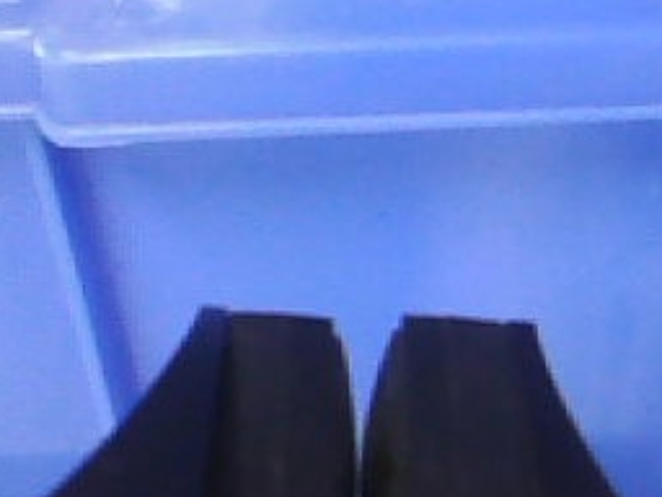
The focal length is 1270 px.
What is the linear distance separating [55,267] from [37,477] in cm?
5.9

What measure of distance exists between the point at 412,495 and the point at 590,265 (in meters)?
0.134

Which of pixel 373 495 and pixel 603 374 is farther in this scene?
pixel 603 374

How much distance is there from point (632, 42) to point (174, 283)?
92 millimetres

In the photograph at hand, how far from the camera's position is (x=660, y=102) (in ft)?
0.578

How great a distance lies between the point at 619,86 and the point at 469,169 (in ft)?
0.117

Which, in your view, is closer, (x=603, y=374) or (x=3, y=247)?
(x=3, y=247)

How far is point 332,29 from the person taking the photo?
171 millimetres

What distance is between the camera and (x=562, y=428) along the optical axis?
0.102m

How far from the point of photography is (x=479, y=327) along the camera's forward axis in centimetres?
11.4

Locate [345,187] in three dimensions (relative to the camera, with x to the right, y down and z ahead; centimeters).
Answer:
(0.2, -1.0, 20.6)

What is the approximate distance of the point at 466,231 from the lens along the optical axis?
21.4cm

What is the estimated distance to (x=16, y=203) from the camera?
0.208 m

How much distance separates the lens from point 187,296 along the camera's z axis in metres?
0.224

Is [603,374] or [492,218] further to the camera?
[603,374]

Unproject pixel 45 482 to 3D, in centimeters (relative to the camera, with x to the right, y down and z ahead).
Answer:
(-5.7, 4.6, 26.0)

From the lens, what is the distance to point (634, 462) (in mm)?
255

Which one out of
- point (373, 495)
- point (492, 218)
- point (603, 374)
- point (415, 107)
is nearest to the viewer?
point (373, 495)

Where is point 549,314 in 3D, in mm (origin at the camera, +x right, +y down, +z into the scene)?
(39, 12, 229)

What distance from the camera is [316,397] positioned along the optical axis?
0.105 meters

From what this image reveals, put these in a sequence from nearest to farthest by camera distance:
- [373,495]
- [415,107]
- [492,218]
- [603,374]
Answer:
[373,495]
[415,107]
[492,218]
[603,374]

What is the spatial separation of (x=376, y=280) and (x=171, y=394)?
0.401 ft
